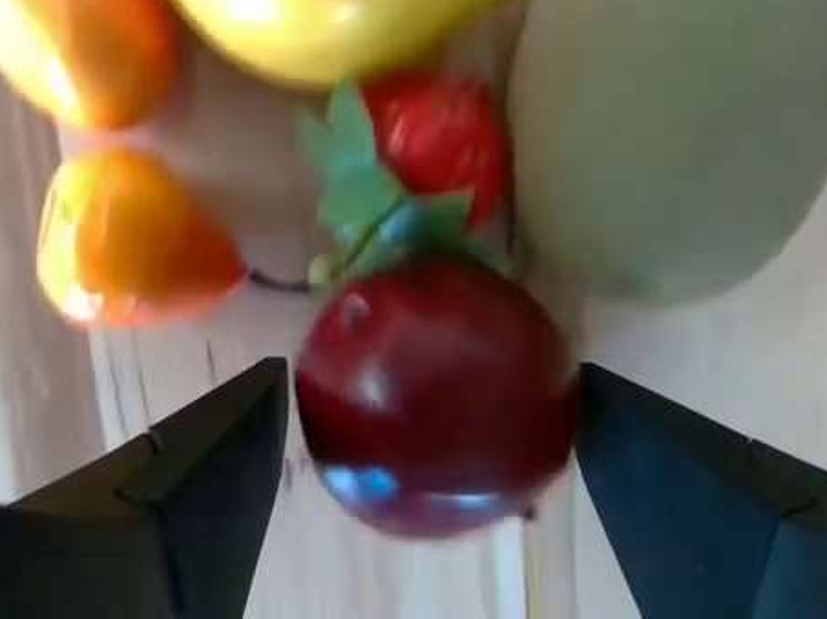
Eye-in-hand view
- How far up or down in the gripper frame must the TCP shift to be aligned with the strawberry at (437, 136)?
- Up 1.9 in.
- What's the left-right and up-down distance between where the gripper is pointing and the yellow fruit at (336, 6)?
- Left 0.6 in, up 2.6 in.
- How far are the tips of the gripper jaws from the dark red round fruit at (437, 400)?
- 1.1 in.
